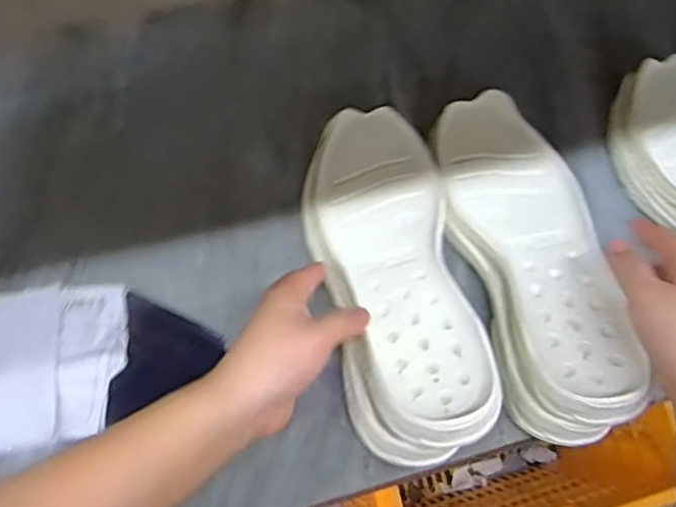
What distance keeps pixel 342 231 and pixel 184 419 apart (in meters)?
0.236

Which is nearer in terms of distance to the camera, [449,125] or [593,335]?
[593,335]

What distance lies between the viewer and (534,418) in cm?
45.6

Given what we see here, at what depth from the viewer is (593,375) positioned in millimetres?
451

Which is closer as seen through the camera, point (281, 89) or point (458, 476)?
point (281, 89)

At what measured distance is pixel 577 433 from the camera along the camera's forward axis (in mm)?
447

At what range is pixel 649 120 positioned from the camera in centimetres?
60.7

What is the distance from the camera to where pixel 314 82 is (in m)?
0.636

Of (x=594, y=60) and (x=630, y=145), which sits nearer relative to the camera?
(x=630, y=145)

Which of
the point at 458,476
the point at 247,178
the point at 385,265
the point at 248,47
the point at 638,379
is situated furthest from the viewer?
the point at 458,476

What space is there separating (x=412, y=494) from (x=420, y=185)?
3.027 feet

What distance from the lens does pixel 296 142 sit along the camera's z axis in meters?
0.598

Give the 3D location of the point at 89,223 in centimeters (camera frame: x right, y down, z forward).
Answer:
(-22.1, -2.7, 54.1)

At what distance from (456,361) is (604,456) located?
93.0 cm

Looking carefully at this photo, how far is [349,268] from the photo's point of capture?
0.501 metres

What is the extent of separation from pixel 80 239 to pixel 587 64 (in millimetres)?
566

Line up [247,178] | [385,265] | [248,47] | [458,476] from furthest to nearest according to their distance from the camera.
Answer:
[458,476] > [248,47] > [247,178] > [385,265]

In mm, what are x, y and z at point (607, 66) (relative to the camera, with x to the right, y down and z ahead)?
(301, -209, 692)

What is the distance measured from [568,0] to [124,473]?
710 millimetres

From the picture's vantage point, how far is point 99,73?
62.5 centimetres

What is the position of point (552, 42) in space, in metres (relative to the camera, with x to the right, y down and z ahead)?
(0.245, -0.242, 0.707)

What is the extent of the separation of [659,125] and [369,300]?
356 mm

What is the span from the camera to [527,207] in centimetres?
53.9
